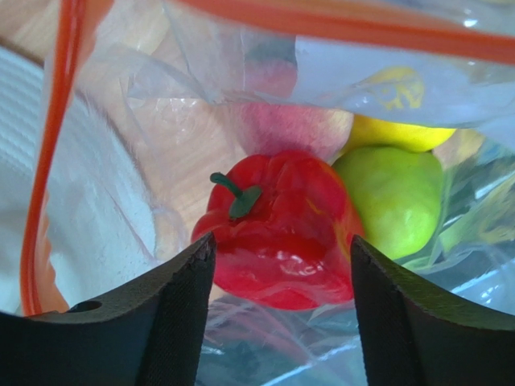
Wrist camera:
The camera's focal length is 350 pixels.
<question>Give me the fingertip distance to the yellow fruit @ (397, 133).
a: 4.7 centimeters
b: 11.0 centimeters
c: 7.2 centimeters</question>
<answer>b</answer>
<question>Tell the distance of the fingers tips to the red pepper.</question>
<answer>1.0 centimeters</answer>
